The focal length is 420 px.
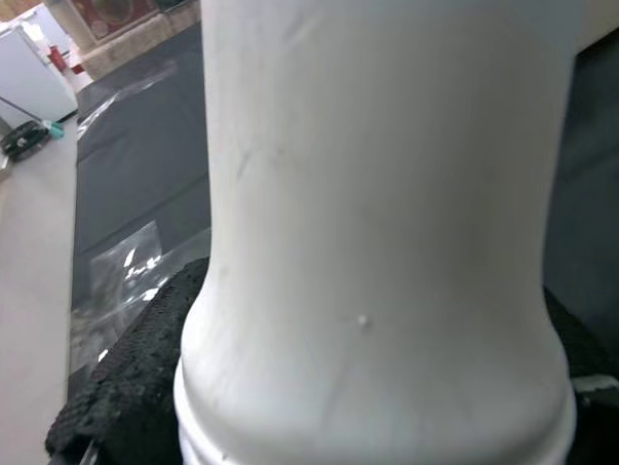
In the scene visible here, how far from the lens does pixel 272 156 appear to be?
0.060 metres

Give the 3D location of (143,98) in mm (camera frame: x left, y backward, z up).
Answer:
(218, -538, 176)

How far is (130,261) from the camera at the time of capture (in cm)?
29.0

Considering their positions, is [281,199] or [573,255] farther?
[573,255]

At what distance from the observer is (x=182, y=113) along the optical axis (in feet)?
1.460

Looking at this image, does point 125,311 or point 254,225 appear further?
point 125,311

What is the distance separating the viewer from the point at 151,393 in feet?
0.195

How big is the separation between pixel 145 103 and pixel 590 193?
0.494m

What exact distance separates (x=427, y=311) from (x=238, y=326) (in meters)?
0.028

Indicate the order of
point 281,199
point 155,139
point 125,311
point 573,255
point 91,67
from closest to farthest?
point 281,199 < point 573,255 < point 125,311 < point 155,139 < point 91,67

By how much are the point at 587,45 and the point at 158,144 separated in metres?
0.360

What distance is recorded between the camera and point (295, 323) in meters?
0.060

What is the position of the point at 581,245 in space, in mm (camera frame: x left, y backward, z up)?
(-111, -169, -5)

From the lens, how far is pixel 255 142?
0.061 metres

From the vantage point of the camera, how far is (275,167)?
6.0 cm

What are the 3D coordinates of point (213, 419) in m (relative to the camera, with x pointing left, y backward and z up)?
(0.014, -0.059, -0.027)

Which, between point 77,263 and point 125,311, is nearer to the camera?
point 125,311

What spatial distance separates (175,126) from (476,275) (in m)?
0.417

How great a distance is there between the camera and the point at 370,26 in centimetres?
5.2

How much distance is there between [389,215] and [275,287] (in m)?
0.020

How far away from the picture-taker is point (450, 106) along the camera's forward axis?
5.5 cm

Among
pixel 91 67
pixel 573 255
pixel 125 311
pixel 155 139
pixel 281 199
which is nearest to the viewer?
pixel 281 199

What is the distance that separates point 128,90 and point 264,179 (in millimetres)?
617
